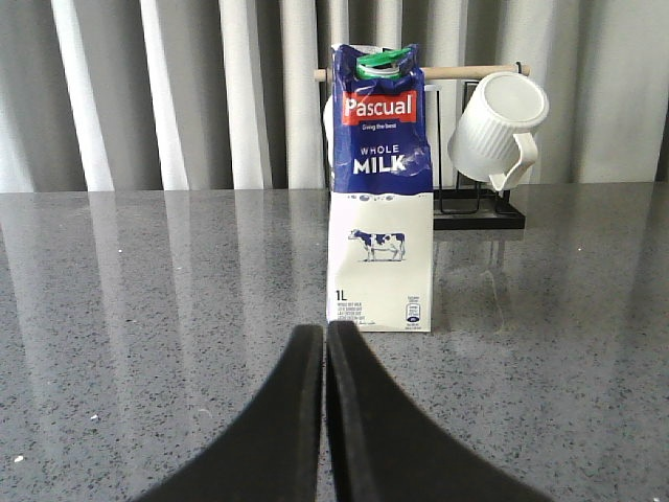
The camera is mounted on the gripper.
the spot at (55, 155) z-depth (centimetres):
79
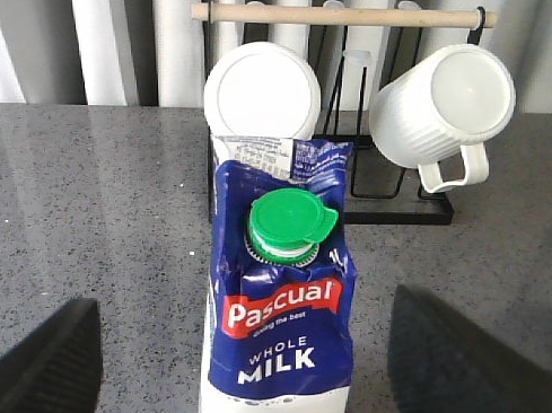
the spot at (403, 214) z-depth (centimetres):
50
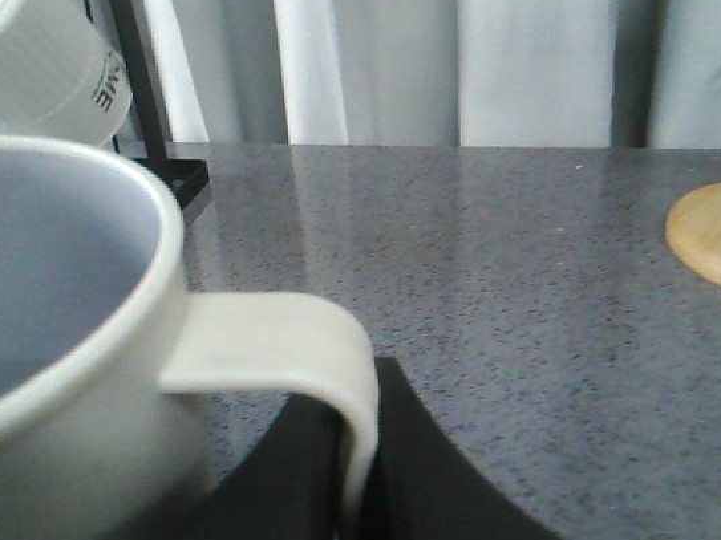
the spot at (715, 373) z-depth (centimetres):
26
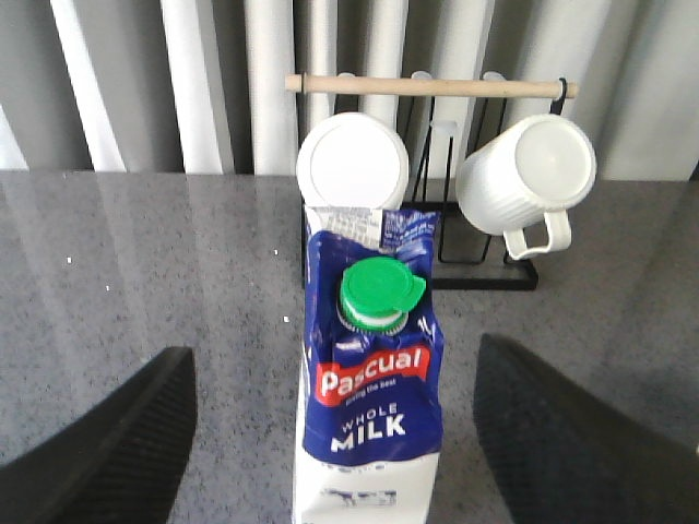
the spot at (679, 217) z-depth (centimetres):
62
